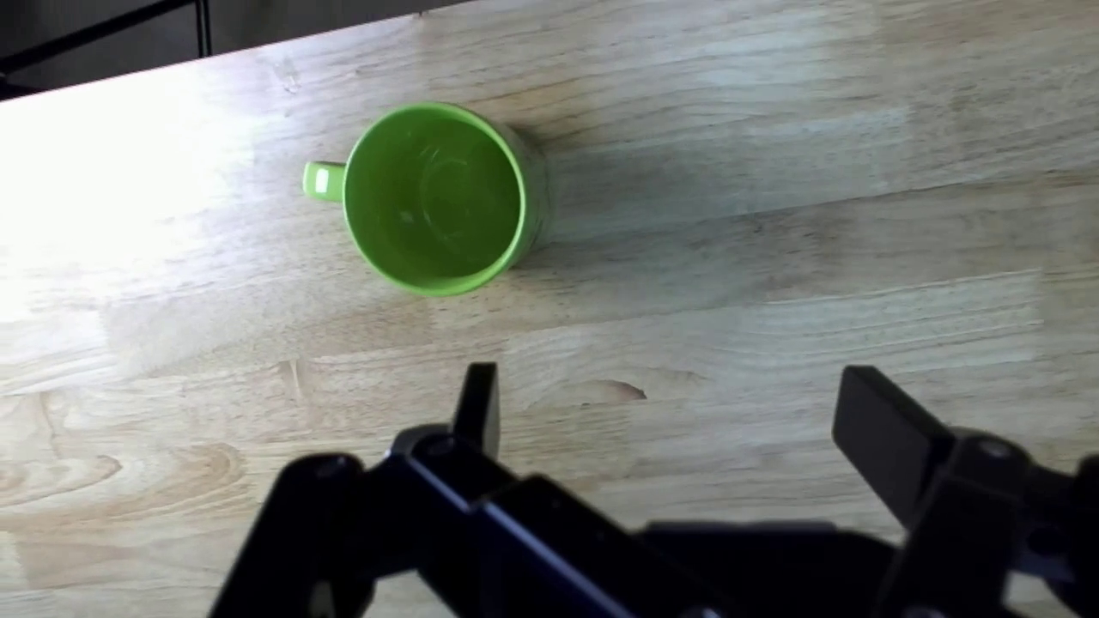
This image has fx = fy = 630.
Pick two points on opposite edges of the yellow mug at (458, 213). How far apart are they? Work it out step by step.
Real span ~ 8.7 cm
Opposite edges: (376, 123), (508, 268)
Apparent span = sqrt((508 - 376)**2 + (268 - 123)**2) = 196 px
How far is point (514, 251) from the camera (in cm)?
28.1
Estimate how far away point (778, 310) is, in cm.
36.3
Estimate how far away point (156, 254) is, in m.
0.408
